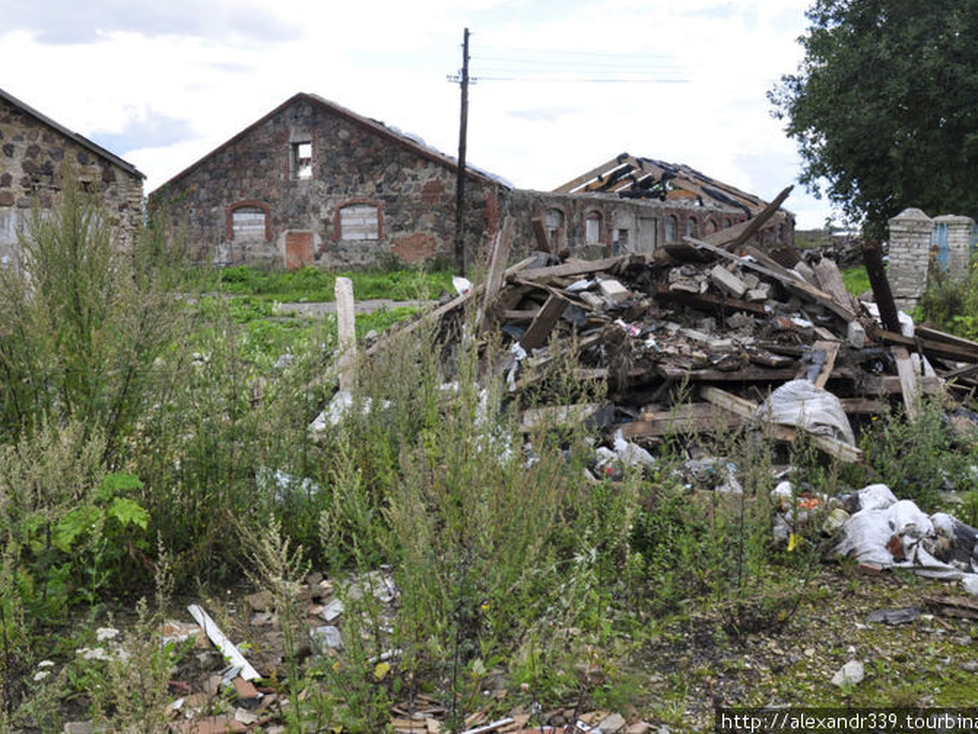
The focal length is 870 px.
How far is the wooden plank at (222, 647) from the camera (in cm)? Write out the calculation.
Edges: (190, 604), (255, 682)
Real size ~ 40.3 cm
Size in pixels = sqrt((255 - 190)**2 + (682 - 604)**2) = 102 px
Distance = focal length * real size / size in pixels = 870 * 40.3 / 102 = 343.7 cm
